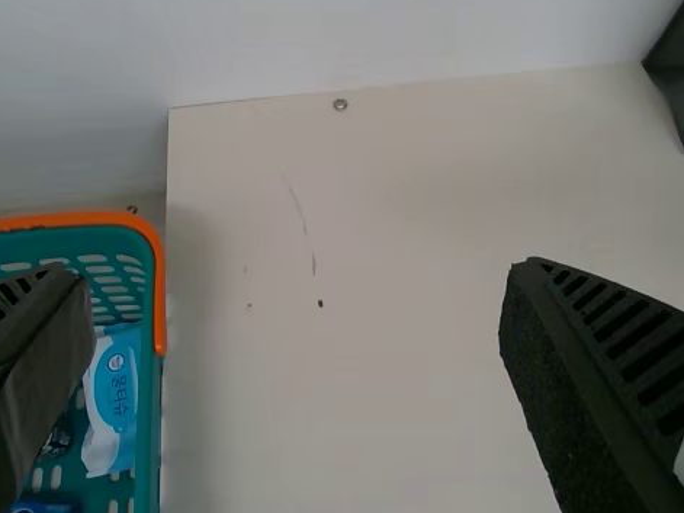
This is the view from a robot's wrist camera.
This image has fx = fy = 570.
### Taking depth into account, what's the distance between the spot at pixel <357, 162> and the white-and-blue packet at <115, 396> in inches?
12.2

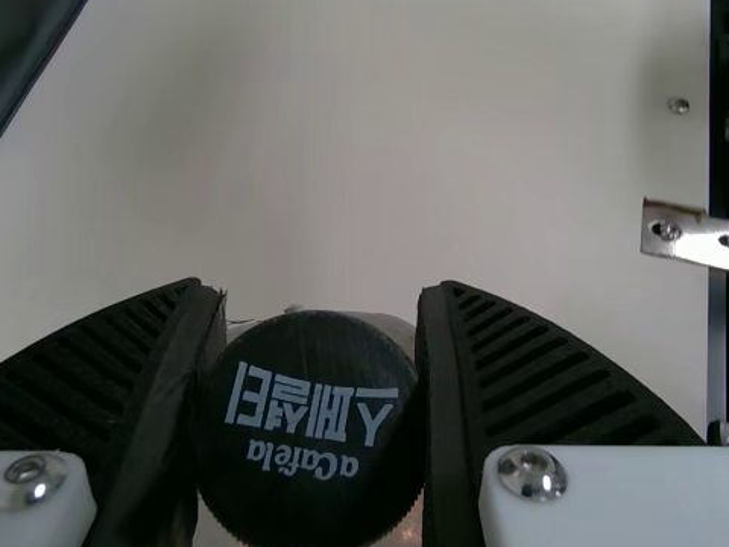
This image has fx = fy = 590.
### Taking depth into account, what's the distance between the spot at pixel <523, 72> and the bottle at <309, 435> in inches?
14.9

